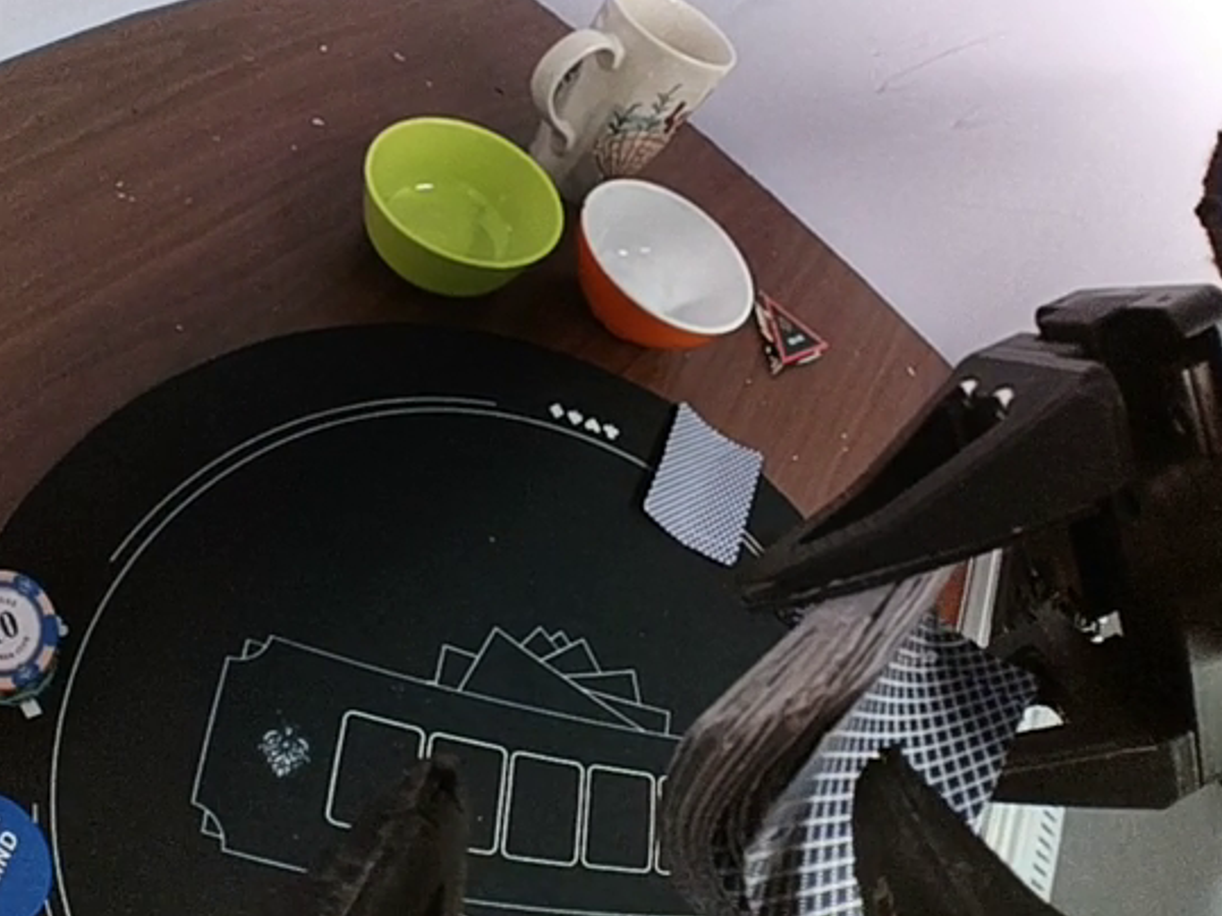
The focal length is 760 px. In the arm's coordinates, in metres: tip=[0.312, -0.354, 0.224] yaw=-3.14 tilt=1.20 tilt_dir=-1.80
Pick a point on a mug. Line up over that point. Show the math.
Mug: at (620, 82)
Spot straight below the gripper: (654, 799)
Gap right in the picture: about 0.028 m (measured in the arm's xy plane; from this camera angle, the point appears left of the landing spot)
Gap up in the picture: about 0.406 m
Picture right, in the arm's axes = (cos(yaw), sin(yaw)) = (cos(-3.14), sin(-3.14)) = (-1.000, -0.002)
Picture up, in the arm's axes = (-sin(yaw), cos(yaw)) = (0.002, -1.000)
Move = gap right * picture right + gap up * picture up = 0.028 * (-1.000, -0.002) + 0.406 * (0.002, -1.000) = (-0.027, -0.406) m
New position = tip + move = (0.312, -0.354) + (-0.027, -0.406) = (0.285, -0.760) m
Length of the move = sqrt((-0.027)^2 + (-0.406)^2) = 0.407 m
Lined up to begin with (within 0.02 m)? 0.407 >= 0.02, so no
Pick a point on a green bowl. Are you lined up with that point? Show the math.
Green bowl: at (463, 211)
Spot straight below the gripper: (654, 799)
Gap right in the picture: about -0.027 m
Gap up in the picture: about 0.340 m
Picture right, in the arm's axes = (cos(yaw), sin(yaw)) = (cos(-3.14), sin(-3.14)) = (-1.000, -0.002)
Picture up, in the arm's axes = (-sin(yaw), cos(yaw)) = (0.002, -1.000)
Move = gap right * picture right + gap up * picture up = -0.027 * (-1.000, -0.002) + 0.340 * (0.002, -1.000) = (0.028, -0.340) m
New position = tip + move = (0.312, -0.354) + (0.028, -0.340) = (0.340, -0.694) m
Length of the move = sqrt(0.028^2 + (-0.340)^2) = 0.341 m
Lined up (within 0.02 m)? 0.341 >= 0.02, so no
